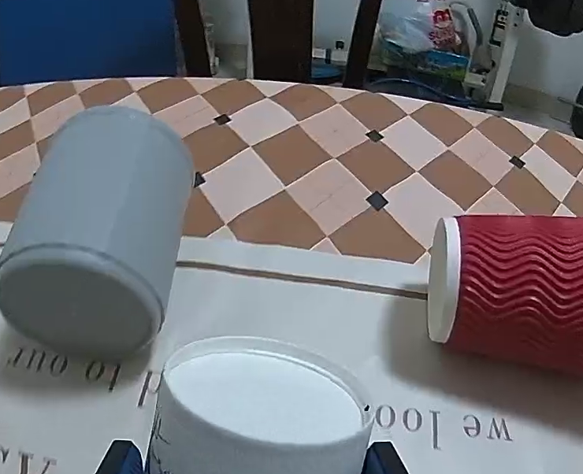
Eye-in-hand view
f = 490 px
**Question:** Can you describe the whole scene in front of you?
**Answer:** You are looking at a table with a brown and pale pink diamond pattern, partly covered by a white sheet printed with words that appear upside down. A grey cup-shaped container lies on the left, a red rippled cup lies on its side on the right, and a white round object is at the bottom between dark tips. Behind the table are dark wooden uprights, a blue surface and a plastic bag of items.

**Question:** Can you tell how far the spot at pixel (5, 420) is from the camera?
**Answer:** 19.0 cm, roughly.

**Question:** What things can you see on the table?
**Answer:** A grey cup-shaped container, a red rippled cup, a white round object and a printed white sheet.

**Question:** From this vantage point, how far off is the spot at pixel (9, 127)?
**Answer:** I'd say 38.6 cm.

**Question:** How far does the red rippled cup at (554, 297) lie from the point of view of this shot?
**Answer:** It's about 19.2 cm away.

